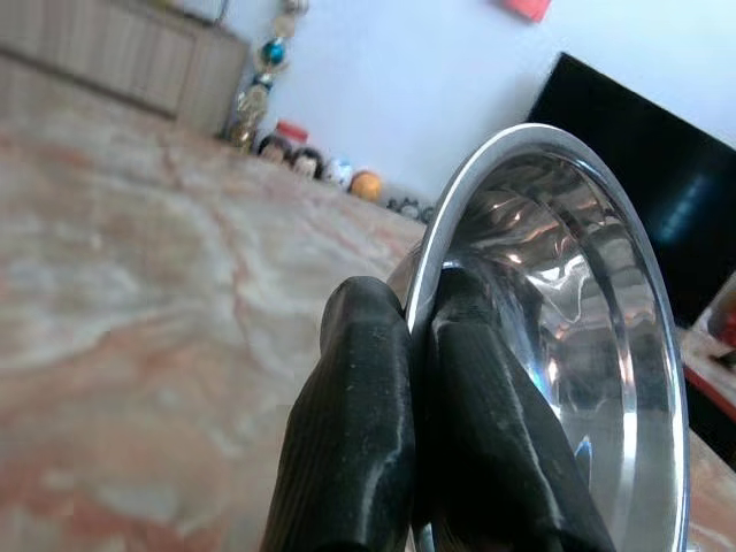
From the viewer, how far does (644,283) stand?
17.3cm

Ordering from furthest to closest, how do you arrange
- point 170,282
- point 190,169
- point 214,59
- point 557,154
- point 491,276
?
point 214,59
point 190,169
point 170,282
point 491,276
point 557,154

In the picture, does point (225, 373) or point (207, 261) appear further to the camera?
point (207, 261)

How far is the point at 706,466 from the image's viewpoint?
19.53 inches

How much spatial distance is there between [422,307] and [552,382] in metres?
0.12

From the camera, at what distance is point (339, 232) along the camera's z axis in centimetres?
67.7

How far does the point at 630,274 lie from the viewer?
0.17 metres

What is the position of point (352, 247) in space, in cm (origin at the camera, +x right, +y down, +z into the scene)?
(-2.9, -3.6, 64.1)

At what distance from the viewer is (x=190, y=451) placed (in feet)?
0.80

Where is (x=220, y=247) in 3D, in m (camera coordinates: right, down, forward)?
(-0.156, -0.026, 0.471)

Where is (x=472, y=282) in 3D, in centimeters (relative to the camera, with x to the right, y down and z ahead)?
(1.9, 0.2, 9.2)

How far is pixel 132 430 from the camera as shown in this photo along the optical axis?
241 mm

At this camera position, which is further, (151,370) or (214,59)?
(214,59)

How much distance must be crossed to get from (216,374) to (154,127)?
2.001 ft

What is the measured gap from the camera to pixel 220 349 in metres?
0.33

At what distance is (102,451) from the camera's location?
0.735 feet

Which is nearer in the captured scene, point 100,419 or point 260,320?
point 100,419

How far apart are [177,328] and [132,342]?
0.04 metres

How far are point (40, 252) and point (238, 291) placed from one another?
148mm

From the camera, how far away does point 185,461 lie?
0.778 ft

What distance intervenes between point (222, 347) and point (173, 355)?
37mm

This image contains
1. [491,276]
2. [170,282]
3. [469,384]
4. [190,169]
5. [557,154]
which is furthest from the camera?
[190,169]

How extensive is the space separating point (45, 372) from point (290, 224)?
1.284 ft
